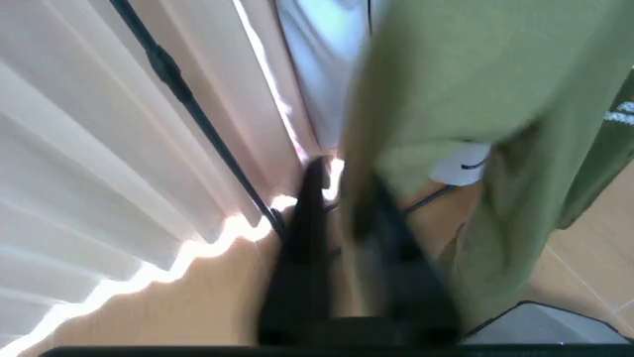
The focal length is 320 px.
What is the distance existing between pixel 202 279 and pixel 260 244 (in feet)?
0.788

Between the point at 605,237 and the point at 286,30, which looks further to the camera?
the point at 605,237

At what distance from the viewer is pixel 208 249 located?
3.861 ft

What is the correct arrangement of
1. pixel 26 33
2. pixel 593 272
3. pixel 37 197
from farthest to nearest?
pixel 593 272 > pixel 37 197 > pixel 26 33

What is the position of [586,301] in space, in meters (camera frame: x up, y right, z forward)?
(-0.342, 0.761, 0.864)

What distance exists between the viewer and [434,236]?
101.7 cm

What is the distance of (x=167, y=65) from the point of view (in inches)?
16.60

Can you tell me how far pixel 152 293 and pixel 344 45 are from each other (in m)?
1.094

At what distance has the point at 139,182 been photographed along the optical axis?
0.789 m

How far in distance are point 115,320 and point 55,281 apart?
0.899 ft

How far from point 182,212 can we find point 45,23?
0.554 meters

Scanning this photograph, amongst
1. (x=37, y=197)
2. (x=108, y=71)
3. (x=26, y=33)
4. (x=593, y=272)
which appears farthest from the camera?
(x=593, y=272)

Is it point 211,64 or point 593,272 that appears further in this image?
point 593,272

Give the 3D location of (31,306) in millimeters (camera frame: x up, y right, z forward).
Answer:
(-430, -925, 1058)

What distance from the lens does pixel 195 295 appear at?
1122mm

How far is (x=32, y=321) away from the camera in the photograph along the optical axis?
1.138 meters

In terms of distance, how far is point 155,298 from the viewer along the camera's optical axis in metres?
1.160

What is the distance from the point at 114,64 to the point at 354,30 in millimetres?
440

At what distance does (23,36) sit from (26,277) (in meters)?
0.773

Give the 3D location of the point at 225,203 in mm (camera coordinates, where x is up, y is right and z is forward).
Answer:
(-82, -271, 1020)

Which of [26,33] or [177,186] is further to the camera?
[177,186]

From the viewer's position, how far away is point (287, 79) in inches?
28.90

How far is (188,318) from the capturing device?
1088 millimetres
